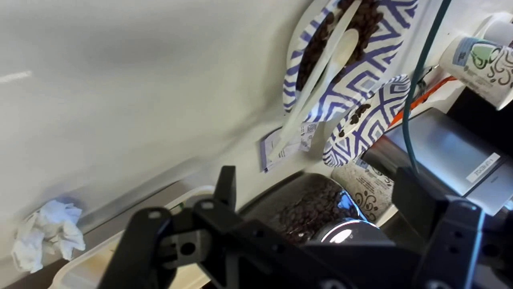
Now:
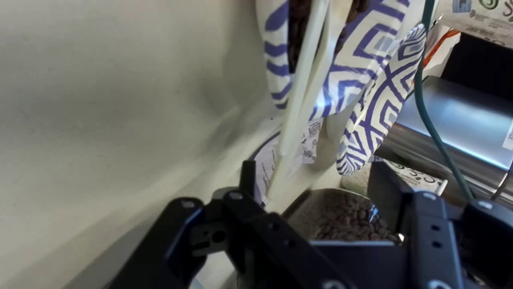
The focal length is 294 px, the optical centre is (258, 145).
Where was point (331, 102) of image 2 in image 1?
[322, 114]
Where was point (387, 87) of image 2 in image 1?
[379, 111]
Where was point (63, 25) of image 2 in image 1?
[199, 58]
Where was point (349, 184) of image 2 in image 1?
[336, 176]
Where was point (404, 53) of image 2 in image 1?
[394, 90]
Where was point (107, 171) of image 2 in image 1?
[192, 123]
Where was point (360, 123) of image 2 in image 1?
[353, 133]
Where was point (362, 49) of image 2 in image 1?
[353, 84]
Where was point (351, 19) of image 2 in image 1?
[350, 63]
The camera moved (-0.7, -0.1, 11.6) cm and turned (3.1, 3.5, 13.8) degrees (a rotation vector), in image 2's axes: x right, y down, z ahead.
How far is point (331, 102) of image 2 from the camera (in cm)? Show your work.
Match in image 1: (322, 114)
Lens distortion: small
With the camera's turn undone = (322, 114) rotated by (-3.1, -3.5, -13.8) degrees = (296, 118)
Shift in x = 296 - 331 = -35 px
Pixels from centre = 296 - 258 = 38 px
Depth = (focal length * move right - pixels from centre * move ahead) / shift = (294 * (-0.7) - 38 * 11.6) / (-35) = (-205.8 - 440.8) / (-35) = -646.6 / (-35) = 18.5 cm
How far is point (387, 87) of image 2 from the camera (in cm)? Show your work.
Match in image 1: (379, 111)
Lens distortion: small
With the camera's turn undone = (379, 111) rotated by (-3.1, -3.5, -13.8) degrees = (349, 103)
Shift in x = 349 - 387 = -38 px
Pixels from centre = 349 - 258 = 91 px
Depth = (focal length * move right - pixels from centre * move ahead) / shift = (294 * (-0.7) - 91 * 11.6) / (-38) = (-205.8 - 1055.6) / (-38) = -1261.4 / (-38) = 33.2 cm
